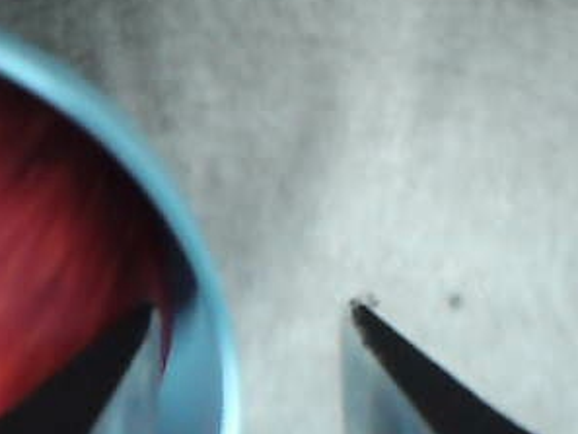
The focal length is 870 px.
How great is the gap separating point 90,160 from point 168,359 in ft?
0.13

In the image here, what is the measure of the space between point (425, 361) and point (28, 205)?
0.06m

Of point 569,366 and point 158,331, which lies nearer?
point 158,331

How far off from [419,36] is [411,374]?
84 mm

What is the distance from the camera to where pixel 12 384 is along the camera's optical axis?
11.5 centimetres

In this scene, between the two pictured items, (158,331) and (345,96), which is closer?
(158,331)

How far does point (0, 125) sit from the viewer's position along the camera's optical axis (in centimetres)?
12.9

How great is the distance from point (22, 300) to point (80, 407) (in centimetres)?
2.5

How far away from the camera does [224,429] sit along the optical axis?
13.9cm

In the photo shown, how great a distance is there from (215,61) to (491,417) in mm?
98

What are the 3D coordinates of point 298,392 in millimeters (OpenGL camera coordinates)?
(2, -39, -200)

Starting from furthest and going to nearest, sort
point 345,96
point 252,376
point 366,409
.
point 252,376
point 345,96
point 366,409

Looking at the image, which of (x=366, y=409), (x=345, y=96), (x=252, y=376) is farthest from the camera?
(x=252, y=376)

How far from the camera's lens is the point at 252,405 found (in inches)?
7.93

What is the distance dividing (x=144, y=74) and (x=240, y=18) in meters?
0.02

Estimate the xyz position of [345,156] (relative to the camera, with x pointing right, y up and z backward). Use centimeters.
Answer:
(1.2, 1.2, -18.0)

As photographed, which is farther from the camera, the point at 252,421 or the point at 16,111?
the point at 252,421

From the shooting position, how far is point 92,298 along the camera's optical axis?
123 mm

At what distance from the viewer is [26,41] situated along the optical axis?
6.66 inches

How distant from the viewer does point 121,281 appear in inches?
5.08

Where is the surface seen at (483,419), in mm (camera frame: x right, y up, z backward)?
(21, -22, -97)

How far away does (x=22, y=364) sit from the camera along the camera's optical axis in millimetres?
115

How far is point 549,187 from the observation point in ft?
0.60
